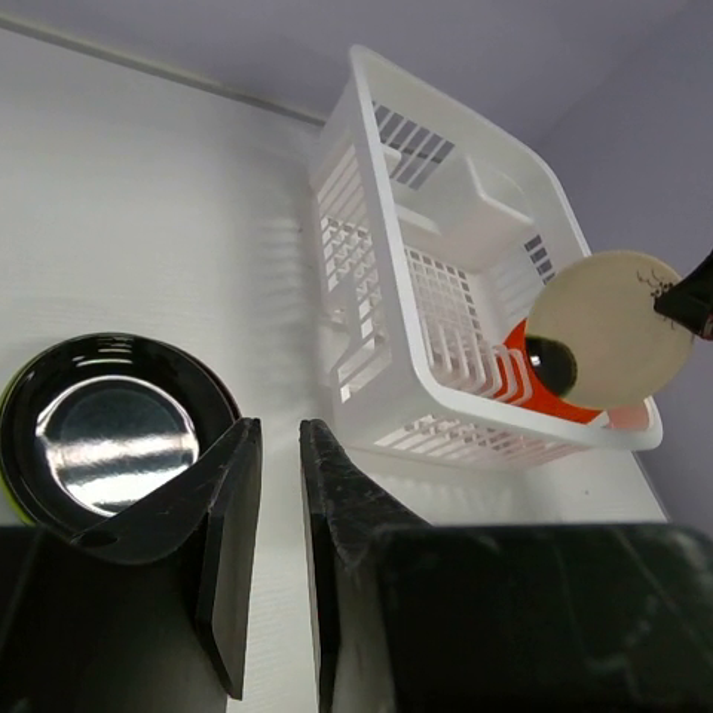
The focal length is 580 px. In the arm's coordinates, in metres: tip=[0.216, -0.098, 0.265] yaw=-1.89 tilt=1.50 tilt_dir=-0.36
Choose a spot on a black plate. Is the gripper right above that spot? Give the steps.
Black plate: pixel (107, 415)
Where the gripper would land: (64, 612)
Error right in the image ≈ -0.003 m
Error up in the image ≈ 0.119 m
Image right, in the arm's axes = (cos(yaw), sin(yaw)) = (cos(-1.89), sin(-1.89)) = (-0.314, -0.949)
Image up, in the arm's axes = (-sin(yaw), cos(yaw)) = (0.949, -0.314)
Move = error right · image right + error up · image up = -0.003 · (-0.314, -0.949) + 0.119 · (0.949, -0.314) = (0.114, -0.035) m
Goal = tip + move = (0.216, -0.098) + (0.114, -0.035) = (0.330, -0.133) m
Length of the move = √(0.114² + (-0.035)²) = 0.119 m
Lined up (within 0.02 m)? 0.119 ≥ 0.02, so no
